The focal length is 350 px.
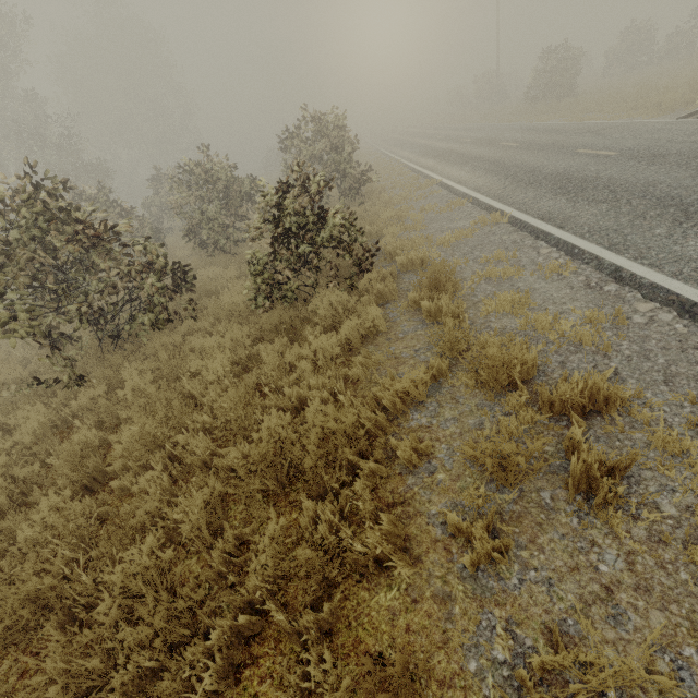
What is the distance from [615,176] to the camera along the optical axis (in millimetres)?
7941

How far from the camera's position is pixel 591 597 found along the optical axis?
222cm

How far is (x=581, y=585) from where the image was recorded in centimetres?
228

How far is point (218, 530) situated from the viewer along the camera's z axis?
11.5 feet

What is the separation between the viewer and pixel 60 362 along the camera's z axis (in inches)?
219

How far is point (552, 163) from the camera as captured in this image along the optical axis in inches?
410

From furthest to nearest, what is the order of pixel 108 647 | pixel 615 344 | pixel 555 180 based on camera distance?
pixel 555 180 → pixel 615 344 → pixel 108 647

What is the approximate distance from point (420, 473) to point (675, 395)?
241 cm

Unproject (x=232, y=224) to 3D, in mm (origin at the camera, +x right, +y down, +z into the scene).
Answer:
(-4015, -4316, 12062)

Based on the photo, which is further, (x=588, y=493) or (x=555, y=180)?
(x=555, y=180)

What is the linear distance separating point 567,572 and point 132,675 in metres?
3.13

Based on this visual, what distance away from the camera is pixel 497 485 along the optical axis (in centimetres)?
293

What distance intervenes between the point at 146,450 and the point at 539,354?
5060 mm

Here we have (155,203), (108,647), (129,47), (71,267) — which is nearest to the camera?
(108,647)

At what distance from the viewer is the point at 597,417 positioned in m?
3.27

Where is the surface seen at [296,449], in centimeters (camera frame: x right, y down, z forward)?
(-53, 101, 348)

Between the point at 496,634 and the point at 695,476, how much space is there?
1.93 m

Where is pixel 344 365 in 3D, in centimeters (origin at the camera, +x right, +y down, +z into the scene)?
(-8, 26, 538)

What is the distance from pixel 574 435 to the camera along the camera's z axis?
2.88m

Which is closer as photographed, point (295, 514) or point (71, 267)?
point (295, 514)

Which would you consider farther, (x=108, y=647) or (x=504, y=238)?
(x=504, y=238)

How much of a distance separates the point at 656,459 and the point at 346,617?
2745mm
